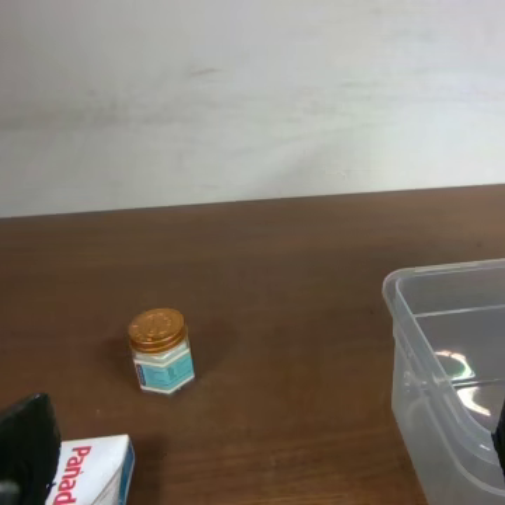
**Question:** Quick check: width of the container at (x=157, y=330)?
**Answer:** 3.7 cm.

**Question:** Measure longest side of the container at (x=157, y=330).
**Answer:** 6.0 cm.

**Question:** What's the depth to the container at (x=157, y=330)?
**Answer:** 30.8 cm.

